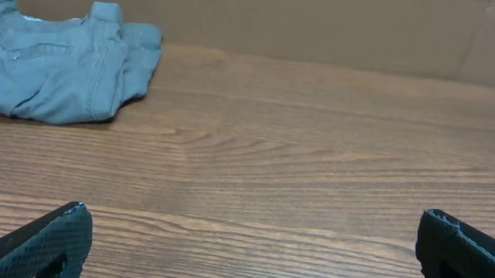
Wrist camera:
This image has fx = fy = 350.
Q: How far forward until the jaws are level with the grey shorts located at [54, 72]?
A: ~311 mm
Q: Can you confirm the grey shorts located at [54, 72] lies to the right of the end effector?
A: no
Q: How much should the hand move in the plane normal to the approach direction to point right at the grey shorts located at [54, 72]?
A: left by 241 mm, then down by 77 mm
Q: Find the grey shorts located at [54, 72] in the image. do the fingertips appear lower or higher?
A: lower
